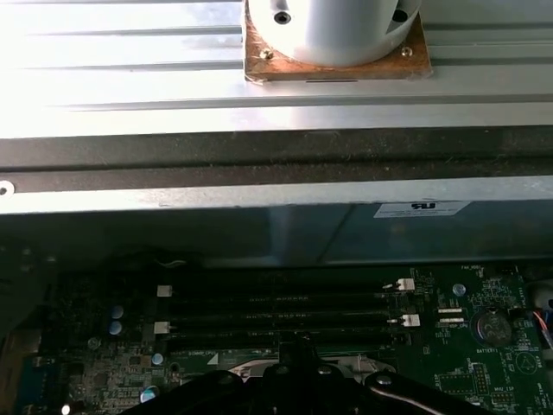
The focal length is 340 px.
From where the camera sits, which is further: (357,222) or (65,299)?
(65,299)

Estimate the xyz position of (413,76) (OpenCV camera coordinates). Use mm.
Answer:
(117, -115, 289)

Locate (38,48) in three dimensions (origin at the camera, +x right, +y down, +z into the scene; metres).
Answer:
(-0.215, -0.146, 0.304)

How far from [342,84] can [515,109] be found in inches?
5.75

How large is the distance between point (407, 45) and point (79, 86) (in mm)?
285

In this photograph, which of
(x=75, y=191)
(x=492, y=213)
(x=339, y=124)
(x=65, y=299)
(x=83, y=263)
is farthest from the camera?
(x=339, y=124)

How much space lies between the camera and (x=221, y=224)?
147mm

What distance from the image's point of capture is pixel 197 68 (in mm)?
297

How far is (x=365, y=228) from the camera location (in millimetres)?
142

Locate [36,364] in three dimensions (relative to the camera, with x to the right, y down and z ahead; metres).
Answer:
(-0.140, 0.089, 0.197)

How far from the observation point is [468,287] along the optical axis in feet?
0.71

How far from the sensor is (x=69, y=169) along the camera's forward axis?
79mm

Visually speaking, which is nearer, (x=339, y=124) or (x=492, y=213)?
(x=492, y=213)

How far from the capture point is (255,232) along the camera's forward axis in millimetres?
160

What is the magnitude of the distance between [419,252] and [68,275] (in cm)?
21.7

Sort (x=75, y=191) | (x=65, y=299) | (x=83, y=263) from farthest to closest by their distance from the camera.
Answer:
(x=65, y=299) > (x=83, y=263) > (x=75, y=191)

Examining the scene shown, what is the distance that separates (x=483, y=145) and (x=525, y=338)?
0.19 metres

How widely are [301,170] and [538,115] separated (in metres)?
0.30

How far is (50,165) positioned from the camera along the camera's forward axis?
78 mm

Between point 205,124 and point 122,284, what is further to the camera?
point 205,124

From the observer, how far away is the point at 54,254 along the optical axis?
17.0cm

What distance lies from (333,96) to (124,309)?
8.90 inches

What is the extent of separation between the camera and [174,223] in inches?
5.67
